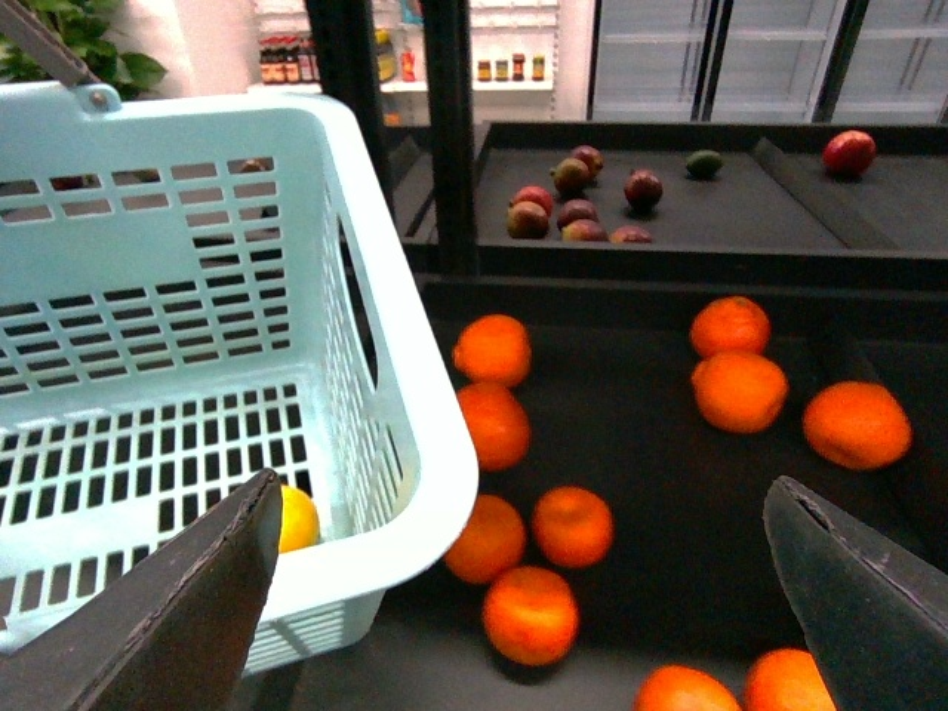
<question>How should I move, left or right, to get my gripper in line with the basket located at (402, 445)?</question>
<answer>left</answer>
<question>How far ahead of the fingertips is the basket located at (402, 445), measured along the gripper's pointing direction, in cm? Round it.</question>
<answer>8 centimetres.</answer>
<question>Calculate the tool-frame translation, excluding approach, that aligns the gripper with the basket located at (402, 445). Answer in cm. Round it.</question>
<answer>3 centimetres left, 5 centimetres down.</answer>
